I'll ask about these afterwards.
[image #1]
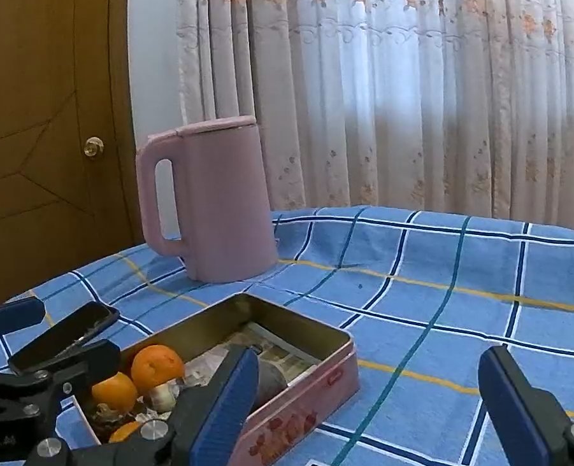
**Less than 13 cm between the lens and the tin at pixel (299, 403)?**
No

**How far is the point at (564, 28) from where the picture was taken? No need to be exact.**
140 cm

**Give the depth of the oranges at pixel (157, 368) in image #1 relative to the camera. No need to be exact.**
30 cm

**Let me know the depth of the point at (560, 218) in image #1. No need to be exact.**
168 cm

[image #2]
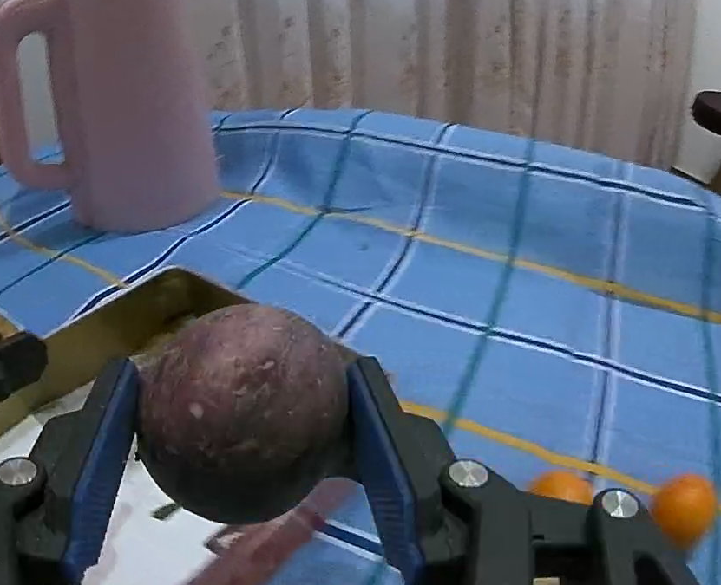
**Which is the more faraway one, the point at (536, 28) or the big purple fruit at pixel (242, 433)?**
The point at (536, 28)

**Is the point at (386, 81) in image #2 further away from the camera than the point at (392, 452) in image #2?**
Yes

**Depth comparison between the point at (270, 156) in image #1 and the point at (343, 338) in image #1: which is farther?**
The point at (270, 156) in image #1

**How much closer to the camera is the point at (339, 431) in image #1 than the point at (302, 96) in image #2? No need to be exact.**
83 cm

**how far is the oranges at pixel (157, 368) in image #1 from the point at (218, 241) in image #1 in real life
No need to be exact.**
25 cm

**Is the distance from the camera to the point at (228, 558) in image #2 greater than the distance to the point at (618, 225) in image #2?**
No

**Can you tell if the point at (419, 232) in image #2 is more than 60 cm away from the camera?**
No

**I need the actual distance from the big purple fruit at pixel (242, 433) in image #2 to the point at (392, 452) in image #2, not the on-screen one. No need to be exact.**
3 cm

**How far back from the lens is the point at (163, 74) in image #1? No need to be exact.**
102 cm

